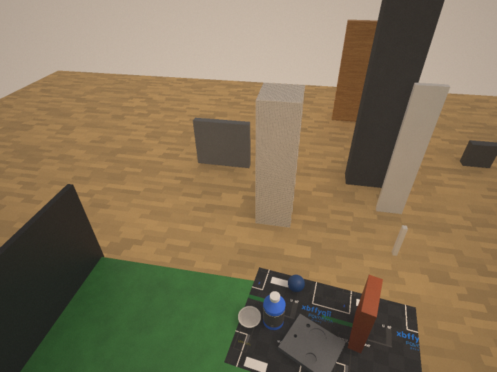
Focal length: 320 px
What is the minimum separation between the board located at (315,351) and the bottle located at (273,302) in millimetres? 28
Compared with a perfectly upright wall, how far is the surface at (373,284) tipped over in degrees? 90
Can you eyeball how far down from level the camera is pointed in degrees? 38
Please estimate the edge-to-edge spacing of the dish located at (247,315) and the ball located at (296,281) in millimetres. 131
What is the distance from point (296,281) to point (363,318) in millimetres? 269
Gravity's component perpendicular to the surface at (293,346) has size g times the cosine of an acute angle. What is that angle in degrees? 0
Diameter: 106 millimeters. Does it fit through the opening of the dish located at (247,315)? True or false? false
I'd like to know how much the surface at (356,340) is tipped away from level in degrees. 90
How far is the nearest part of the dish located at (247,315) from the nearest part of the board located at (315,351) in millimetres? 87
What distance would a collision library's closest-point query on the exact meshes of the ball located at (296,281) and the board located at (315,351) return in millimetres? 76
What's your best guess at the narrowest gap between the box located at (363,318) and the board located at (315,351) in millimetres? 8
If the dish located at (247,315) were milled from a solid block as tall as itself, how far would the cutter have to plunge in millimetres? 13
